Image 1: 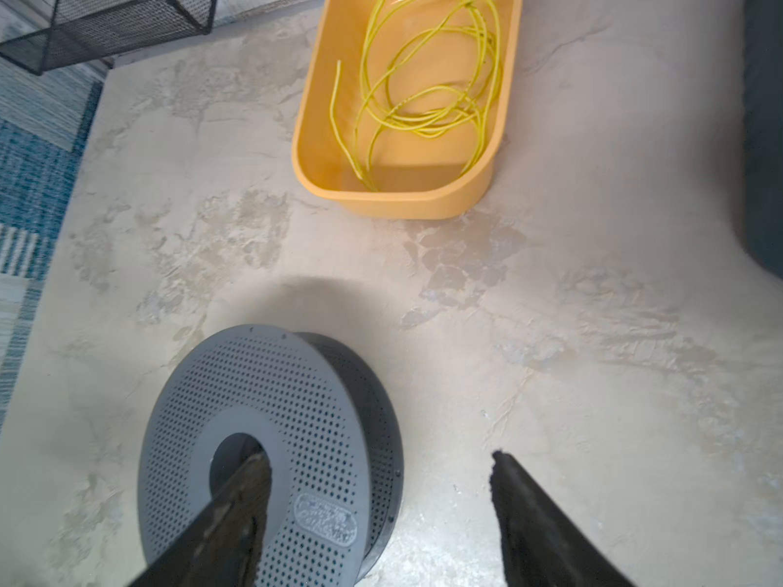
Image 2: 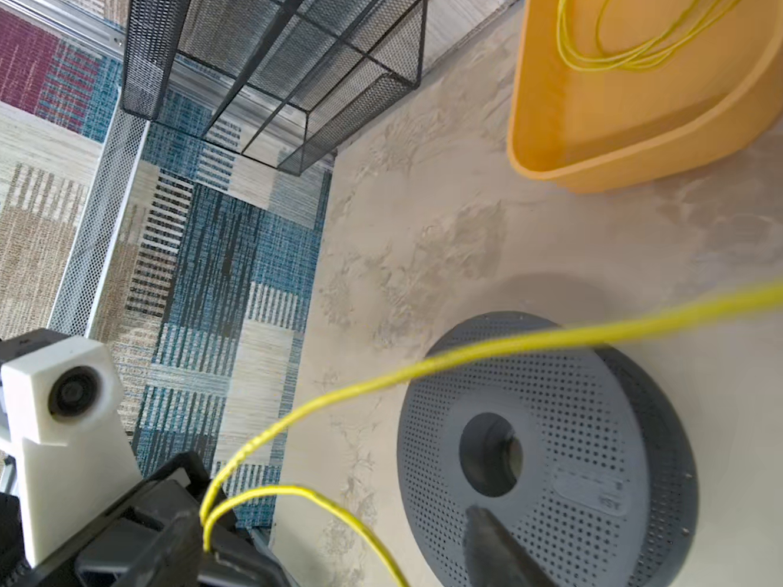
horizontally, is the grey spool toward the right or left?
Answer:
Right
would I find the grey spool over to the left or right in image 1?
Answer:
Left
